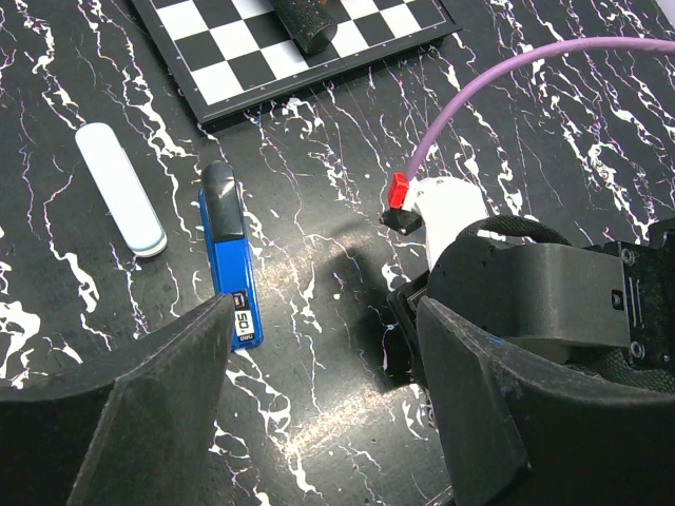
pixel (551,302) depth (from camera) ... 14.9 cm.
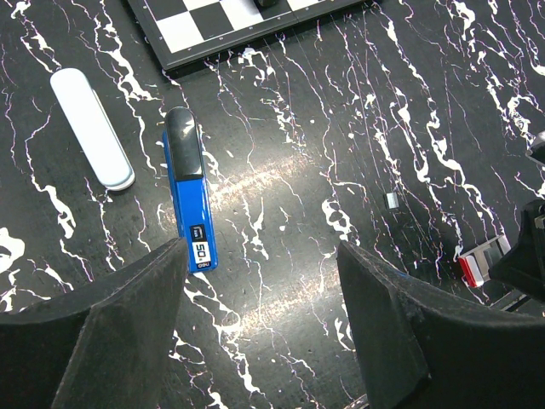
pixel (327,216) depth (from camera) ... 36.6 cm.
